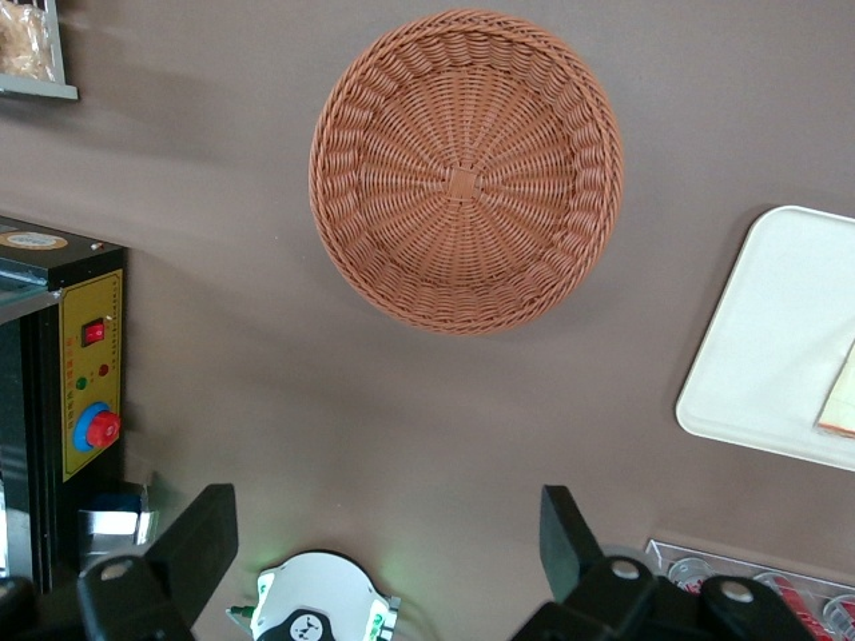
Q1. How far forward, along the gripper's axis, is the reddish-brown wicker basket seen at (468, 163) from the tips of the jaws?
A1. 0.386 m

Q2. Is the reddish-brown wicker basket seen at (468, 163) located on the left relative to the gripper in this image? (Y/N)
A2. N

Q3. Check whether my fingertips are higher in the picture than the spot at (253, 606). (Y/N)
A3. Y

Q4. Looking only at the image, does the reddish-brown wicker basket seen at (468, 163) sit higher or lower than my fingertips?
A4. higher

